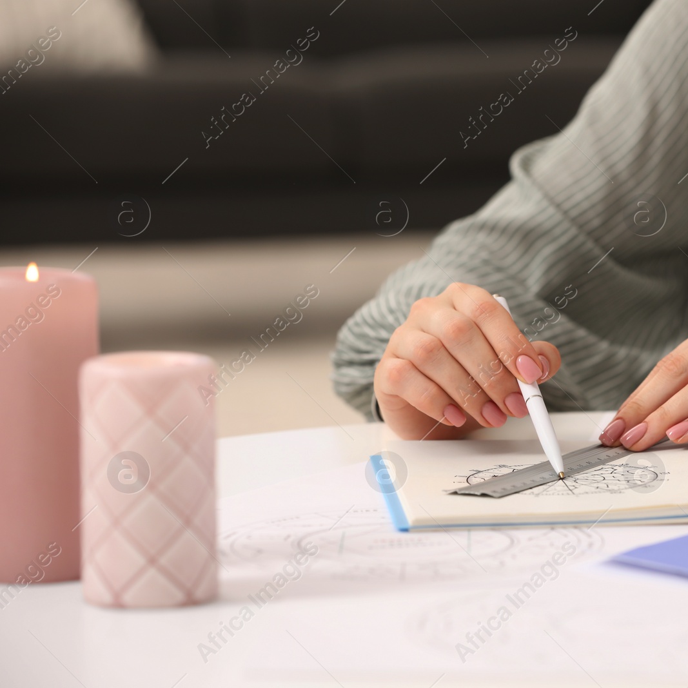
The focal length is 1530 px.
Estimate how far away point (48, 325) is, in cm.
67.7
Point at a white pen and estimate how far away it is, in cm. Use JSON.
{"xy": [539, 416], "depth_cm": 87.0}
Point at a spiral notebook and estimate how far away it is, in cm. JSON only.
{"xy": [572, 497], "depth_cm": 80.5}
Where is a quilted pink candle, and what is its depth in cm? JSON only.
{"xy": [147, 479], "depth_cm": 64.9}
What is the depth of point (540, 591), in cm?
70.1
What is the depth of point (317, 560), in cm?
73.6
